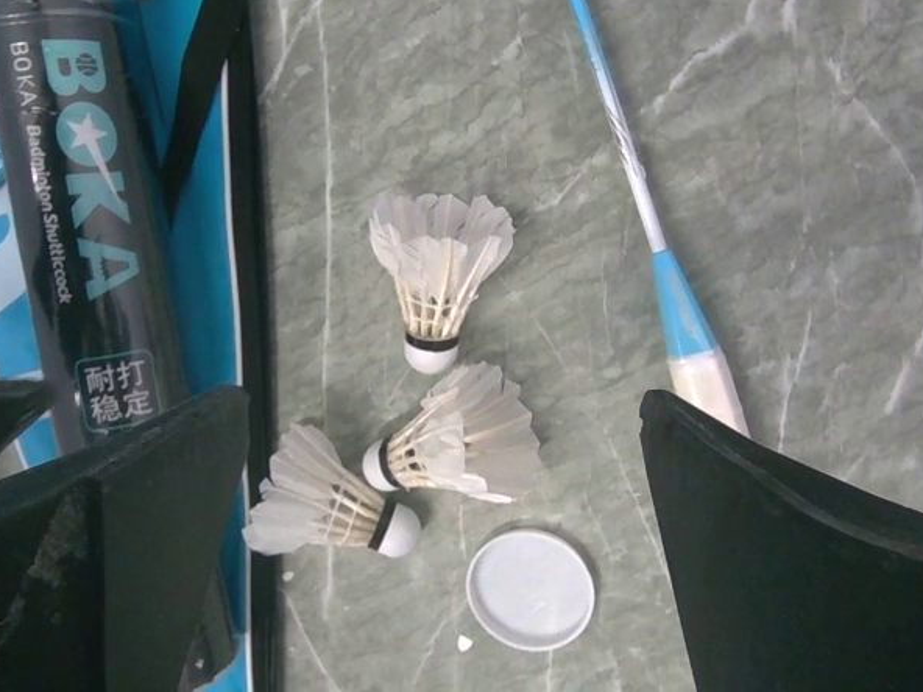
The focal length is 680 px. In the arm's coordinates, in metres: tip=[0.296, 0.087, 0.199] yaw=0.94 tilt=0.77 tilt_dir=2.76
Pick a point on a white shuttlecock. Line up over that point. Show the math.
White shuttlecock: at (442, 264)
Going straight down, the gripper lands at: (548, 304)
Offset right in the picture ≈ -0.038 m
Offset up in the picture ≈ 0.022 m
Picture right, in the arm's axes = (cos(yaw), sin(yaw)) = (cos(0.94), sin(0.94)) = (0.590, 0.808)
Picture up, in the arm's axes = (-sin(yaw), cos(yaw)) = (-0.808, 0.590)
Move = offset right × picture right + offset up × picture up = -0.038 × (0.590, 0.808) + 0.022 × (-0.808, 0.590) = (-0.040, -0.018) m
Target = tip + move = (0.296, 0.087) + (-0.040, -0.018) = (0.256, 0.069) m
Length of the move = √((-0.040)² + (-0.018)²) = 0.044 m
Lined up to begin with (within 0.02 m)? 0.044 ≥ 0.02, so no
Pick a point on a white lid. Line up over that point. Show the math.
White lid: at (529, 575)
Going straight down, the gripper lands at: (548, 304)
Offset right in the picture ≈ -0.008 m
Offset up in the picture ≈ -0.143 m
Picture right, in the arm's axes = (cos(yaw), sin(yaw)) = (cos(0.94), sin(0.94)) = (0.590, 0.808)
Picture up, in the arm's axes = (-sin(yaw), cos(yaw)) = (-0.808, 0.590)
Move = offset right × picture right + offset up × picture up = -0.008 × (0.590, 0.808) + (-0.143) × (-0.808, 0.590) = (0.111, -0.091) m
Target = tip + move = (0.296, 0.087) + (0.111, -0.091) = (0.407, -0.004) m
Length of the move = √(0.111² + (-0.091)²) = 0.144 m
Lined up to begin with (within 0.02 m)? 0.144 ≥ 0.02, so no
